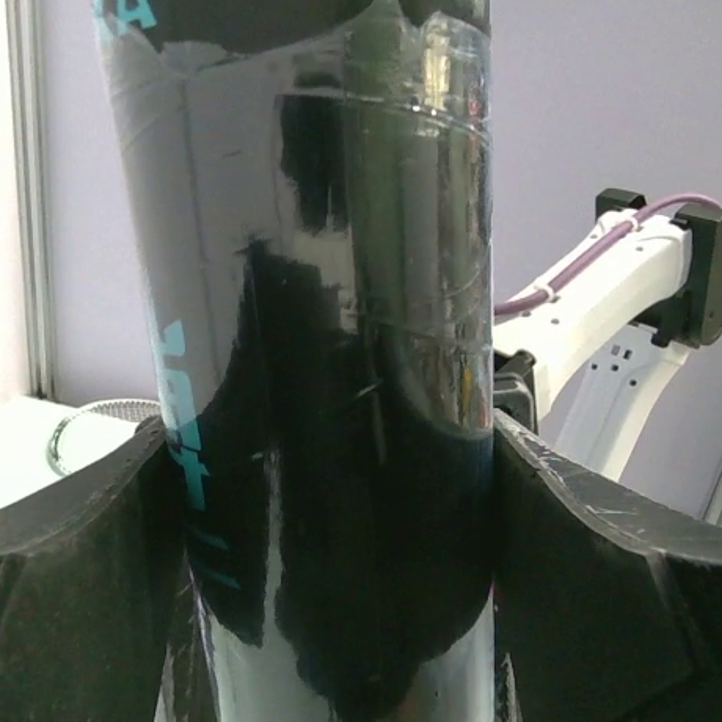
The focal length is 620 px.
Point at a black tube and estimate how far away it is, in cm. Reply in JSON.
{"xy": [300, 109], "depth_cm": 8.5}
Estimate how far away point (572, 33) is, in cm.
67.2
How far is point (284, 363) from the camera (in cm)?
9.4
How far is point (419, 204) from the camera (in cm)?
9.4
